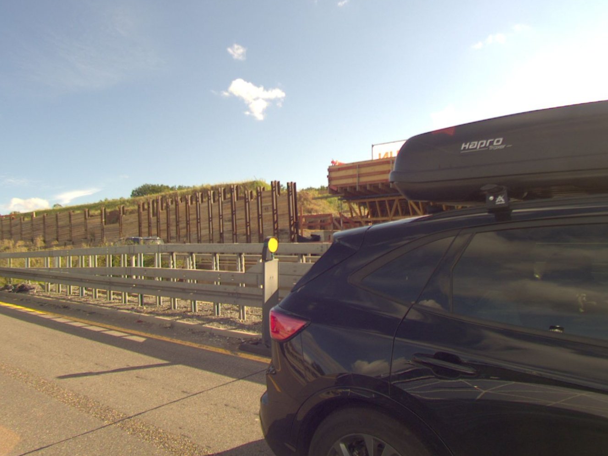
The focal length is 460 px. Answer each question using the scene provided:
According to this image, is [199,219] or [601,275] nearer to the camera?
[601,275]

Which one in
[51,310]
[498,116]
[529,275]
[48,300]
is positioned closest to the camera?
[498,116]

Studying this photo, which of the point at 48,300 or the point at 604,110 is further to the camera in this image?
the point at 48,300

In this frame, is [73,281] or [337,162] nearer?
[73,281]

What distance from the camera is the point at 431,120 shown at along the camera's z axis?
2448 millimetres

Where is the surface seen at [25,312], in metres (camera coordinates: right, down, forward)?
(-6.00, 1.76, 9.38)

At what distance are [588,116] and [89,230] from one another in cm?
4480

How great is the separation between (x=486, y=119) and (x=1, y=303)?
485 inches

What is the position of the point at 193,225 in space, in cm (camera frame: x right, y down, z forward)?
(-811, -18, 3277)

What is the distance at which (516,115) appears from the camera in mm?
2144

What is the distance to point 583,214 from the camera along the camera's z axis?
5.77 feet

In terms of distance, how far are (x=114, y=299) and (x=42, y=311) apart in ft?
5.49

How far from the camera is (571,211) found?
178cm

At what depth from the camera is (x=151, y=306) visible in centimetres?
972

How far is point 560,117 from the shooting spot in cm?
204

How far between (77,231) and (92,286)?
121 ft

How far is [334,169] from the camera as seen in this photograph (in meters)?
25.6

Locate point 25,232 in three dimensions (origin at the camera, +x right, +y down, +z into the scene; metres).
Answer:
(-32.11, 0.51, 50.03)

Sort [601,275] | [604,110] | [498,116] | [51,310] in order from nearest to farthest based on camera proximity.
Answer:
[601,275]
[604,110]
[498,116]
[51,310]

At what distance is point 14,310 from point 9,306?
106cm

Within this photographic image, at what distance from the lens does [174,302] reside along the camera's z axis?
8.96 m

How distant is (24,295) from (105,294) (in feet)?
7.91

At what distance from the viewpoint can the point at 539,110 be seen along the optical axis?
2110 mm
